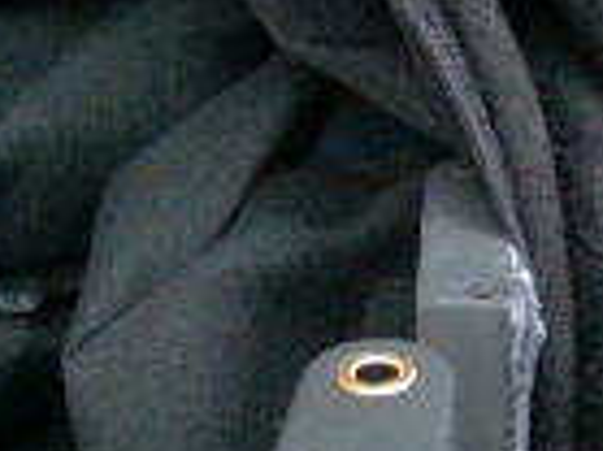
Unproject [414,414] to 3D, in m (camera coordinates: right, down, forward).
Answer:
(0.008, 0.013, 0.066)

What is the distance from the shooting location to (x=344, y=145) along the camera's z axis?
0.428 ft

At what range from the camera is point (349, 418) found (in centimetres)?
6.6

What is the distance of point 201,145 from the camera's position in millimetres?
130

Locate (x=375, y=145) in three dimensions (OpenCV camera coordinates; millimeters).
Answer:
(10, -11, 127)

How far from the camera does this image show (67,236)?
0.145 meters

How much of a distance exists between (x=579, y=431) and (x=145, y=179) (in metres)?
0.068

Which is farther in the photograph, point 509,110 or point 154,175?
point 154,175

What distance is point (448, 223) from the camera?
90mm

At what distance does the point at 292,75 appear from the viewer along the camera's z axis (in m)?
0.130

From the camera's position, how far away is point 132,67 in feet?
0.444

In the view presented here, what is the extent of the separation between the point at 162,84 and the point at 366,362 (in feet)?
0.247

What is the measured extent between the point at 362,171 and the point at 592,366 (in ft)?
0.158

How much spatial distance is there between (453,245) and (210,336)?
0.035m

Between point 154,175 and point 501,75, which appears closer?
point 501,75

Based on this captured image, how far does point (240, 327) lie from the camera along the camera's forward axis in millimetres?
111

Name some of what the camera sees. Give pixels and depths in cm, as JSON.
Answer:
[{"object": "black fabric", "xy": [101, 80], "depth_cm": 13.5}]
